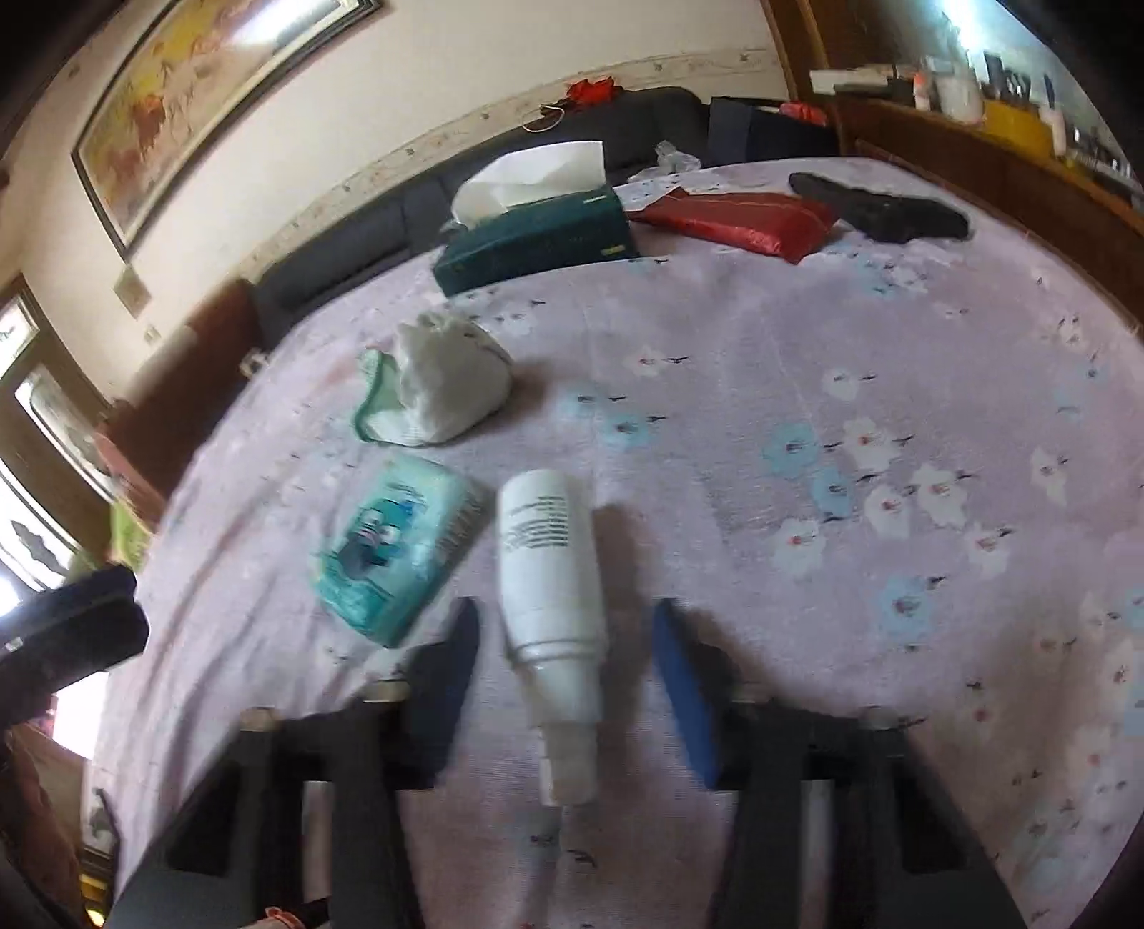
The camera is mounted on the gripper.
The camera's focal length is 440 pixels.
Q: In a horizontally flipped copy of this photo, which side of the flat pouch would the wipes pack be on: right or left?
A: right
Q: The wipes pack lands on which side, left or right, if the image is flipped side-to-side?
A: right
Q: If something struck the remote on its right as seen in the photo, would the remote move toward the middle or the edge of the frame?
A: the middle
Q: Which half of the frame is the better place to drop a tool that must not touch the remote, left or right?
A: left
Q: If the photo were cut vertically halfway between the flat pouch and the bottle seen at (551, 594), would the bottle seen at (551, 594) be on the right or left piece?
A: left
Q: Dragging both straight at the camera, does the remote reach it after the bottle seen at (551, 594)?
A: yes
